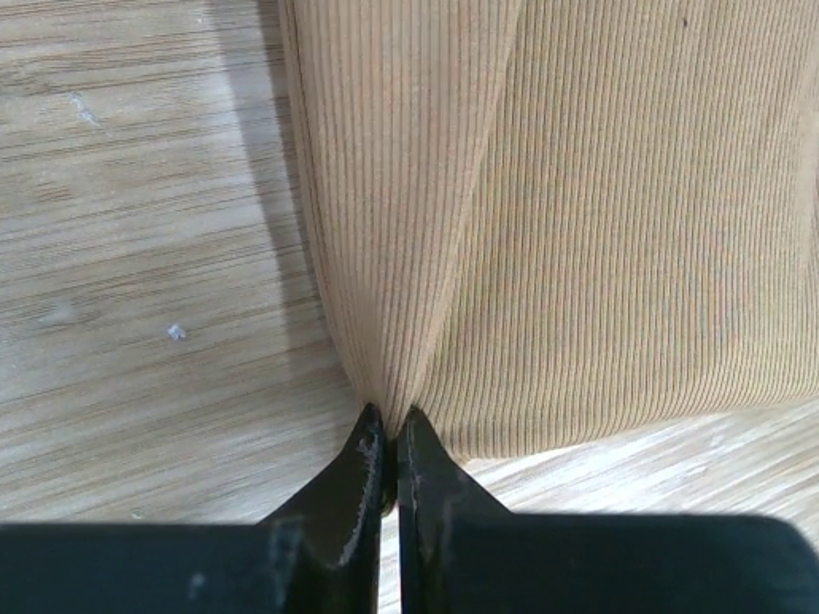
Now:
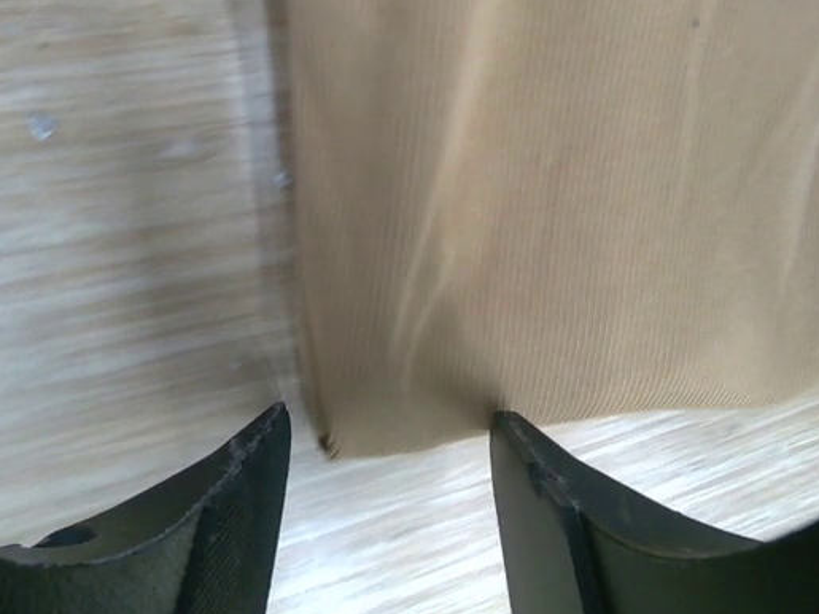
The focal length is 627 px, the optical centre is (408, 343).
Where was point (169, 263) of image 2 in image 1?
[57, 426]
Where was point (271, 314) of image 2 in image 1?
[175, 462]
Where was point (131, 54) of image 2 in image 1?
out of view
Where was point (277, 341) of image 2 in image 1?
[187, 486]
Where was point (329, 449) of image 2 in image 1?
hidden
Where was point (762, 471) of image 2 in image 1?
hidden
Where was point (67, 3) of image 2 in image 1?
out of view
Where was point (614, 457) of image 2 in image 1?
hidden
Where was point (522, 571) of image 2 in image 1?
on the gripper
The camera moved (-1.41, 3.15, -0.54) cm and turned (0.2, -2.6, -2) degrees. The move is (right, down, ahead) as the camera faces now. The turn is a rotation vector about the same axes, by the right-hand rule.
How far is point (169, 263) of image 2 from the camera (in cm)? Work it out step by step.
In image 1: (57, 426)
Lens distortion: small
Without the rotation = (57, 426) rotated by (-0.2, 2.6, 2) degrees = (91, 415)
Parallax in y = 415 − 263 = 152 px
Pixels from centre = 415 − 343 = 72 px
Depth = (focal length × move down − pixels from centre × move ahead) / parallax = (627 × 3.15 − 72 × (-0.54)) / 152 = (1975.05 − (-38.88)) / 152 = 2013.93 / 152 = 13.2 cm
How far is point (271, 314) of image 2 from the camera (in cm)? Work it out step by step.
In image 1: (175, 462)
Lens distortion: small
Without the rotation = (175, 462) rotated by (-0.2, 2.6, 2) degrees = (203, 455)
Parallax in y = 455 − 314 = 141 px
Pixels from centre = 455 − 343 = 112 px
Depth = (focal length × move down − pixels from centre × move ahead) / parallax = (627 × 3.15 − 112 × (-0.54)) / 141 = (1975.05 − (-60.48)) / 141 = 2035.53 / 141 = 14.4 cm
